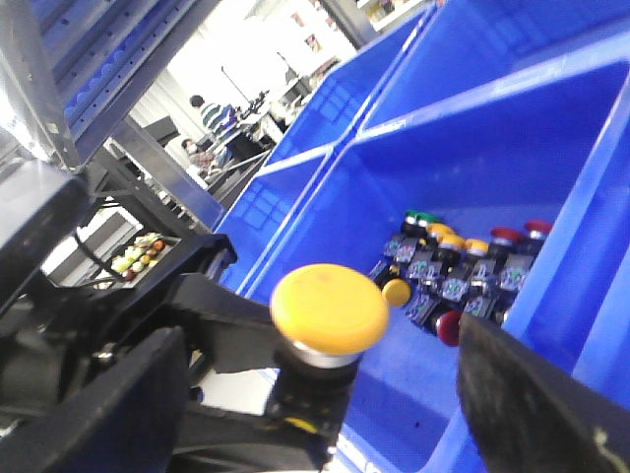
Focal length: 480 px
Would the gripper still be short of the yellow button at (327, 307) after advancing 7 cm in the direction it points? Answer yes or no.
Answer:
No.
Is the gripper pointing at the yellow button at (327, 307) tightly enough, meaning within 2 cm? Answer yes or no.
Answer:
Yes.
